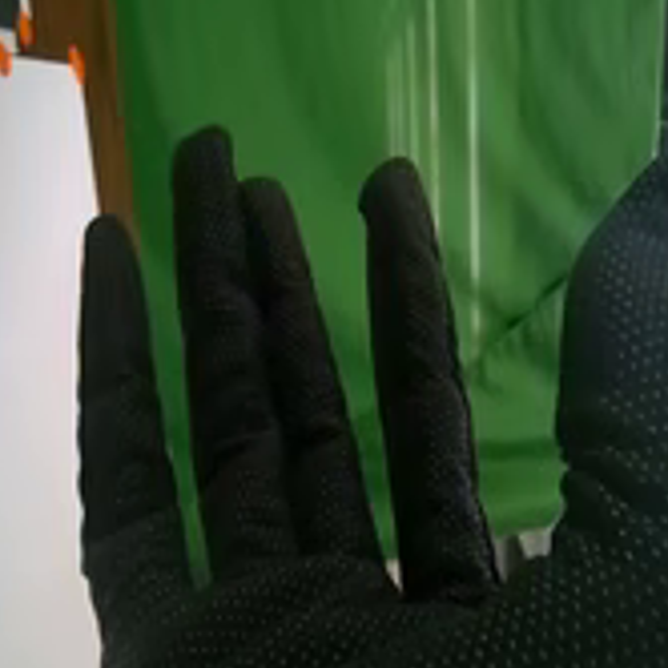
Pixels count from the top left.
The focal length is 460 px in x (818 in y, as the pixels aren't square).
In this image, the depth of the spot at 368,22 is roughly 52.3 centimetres.
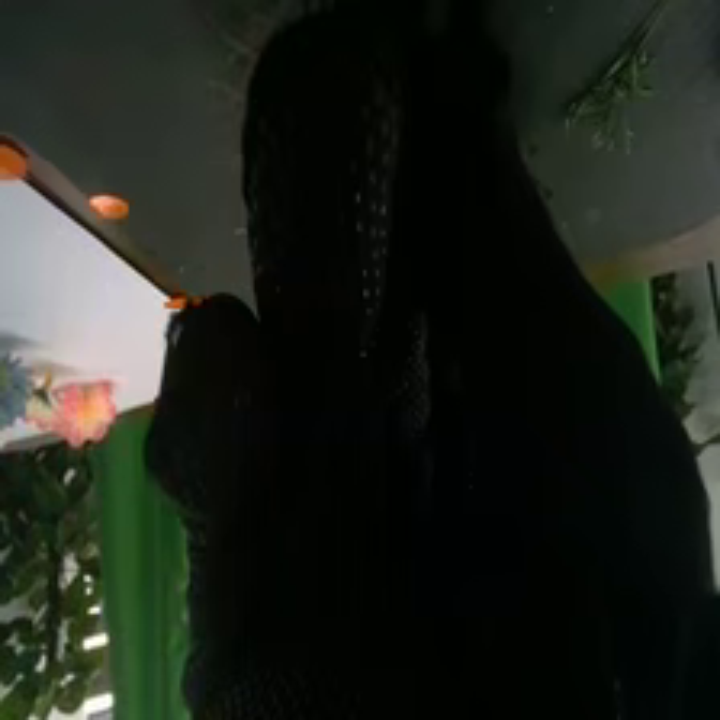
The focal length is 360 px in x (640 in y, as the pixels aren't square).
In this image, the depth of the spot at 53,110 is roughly 9.8 centimetres.
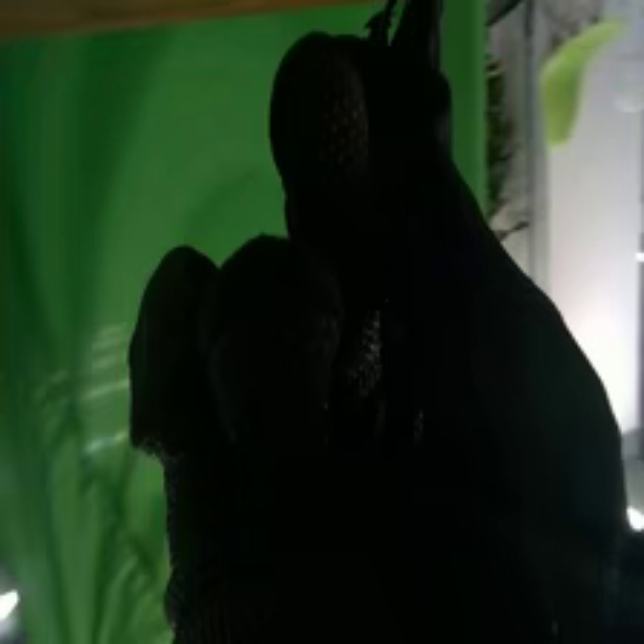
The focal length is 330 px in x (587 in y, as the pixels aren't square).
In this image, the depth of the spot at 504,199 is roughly 278.9 centimetres.
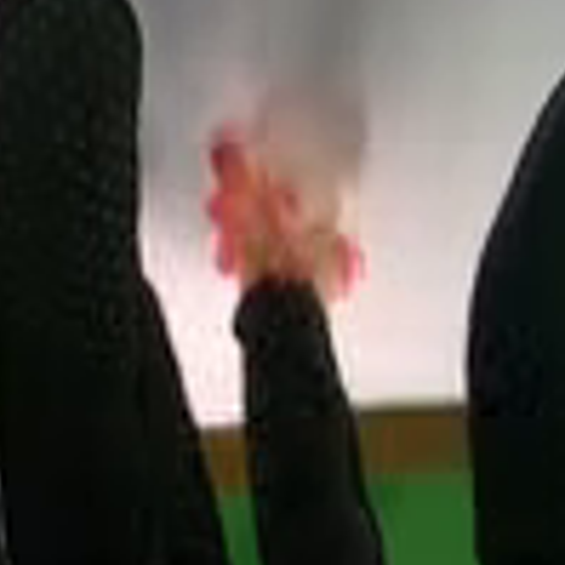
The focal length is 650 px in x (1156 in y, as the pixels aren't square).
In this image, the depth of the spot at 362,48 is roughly 15.6 centimetres.
